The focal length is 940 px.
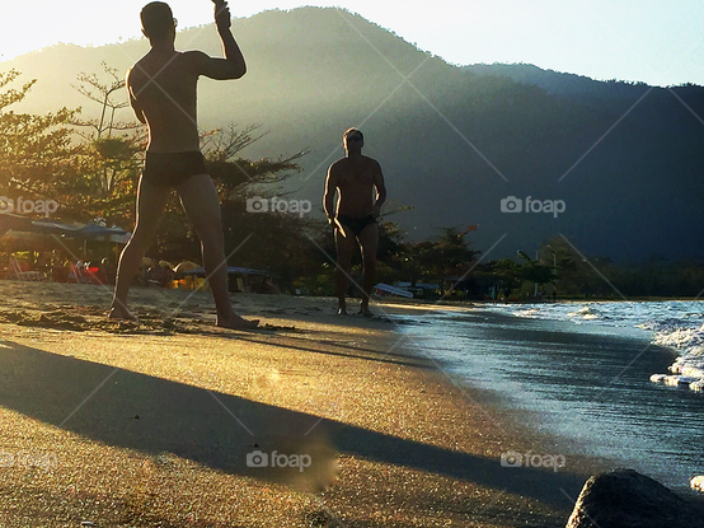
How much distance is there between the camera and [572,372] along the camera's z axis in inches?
244

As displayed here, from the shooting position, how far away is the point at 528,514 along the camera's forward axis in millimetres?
2378

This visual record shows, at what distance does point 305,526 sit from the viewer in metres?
2.12

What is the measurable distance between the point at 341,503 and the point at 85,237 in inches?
1214

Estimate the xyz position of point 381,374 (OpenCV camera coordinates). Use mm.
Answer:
(161, 613, 5241)

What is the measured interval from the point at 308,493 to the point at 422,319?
10629mm

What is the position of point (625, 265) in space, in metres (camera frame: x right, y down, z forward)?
(18.57, 0.12, 66.62)

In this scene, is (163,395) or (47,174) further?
(47,174)

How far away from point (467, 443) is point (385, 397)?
3.31 ft

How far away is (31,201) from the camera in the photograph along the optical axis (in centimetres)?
3503

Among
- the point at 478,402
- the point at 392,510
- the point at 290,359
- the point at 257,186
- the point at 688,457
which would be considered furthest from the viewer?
the point at 257,186

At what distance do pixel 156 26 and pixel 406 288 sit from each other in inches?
1350

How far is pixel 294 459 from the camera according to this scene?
2.79 m

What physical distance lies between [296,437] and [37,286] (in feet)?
35.8

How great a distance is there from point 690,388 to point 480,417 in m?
2.17

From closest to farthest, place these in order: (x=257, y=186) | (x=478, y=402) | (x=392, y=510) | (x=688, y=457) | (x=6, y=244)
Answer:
(x=392, y=510) → (x=688, y=457) → (x=478, y=402) → (x=6, y=244) → (x=257, y=186)

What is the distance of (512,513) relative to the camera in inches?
93.6

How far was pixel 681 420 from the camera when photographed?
426 cm

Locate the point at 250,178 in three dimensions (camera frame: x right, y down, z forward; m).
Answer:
(-4.42, -3.72, 40.91)

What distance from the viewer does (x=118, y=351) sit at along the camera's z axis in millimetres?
5412

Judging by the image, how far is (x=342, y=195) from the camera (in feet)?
34.6

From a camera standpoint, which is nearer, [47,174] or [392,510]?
[392,510]

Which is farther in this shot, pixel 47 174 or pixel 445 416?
pixel 47 174
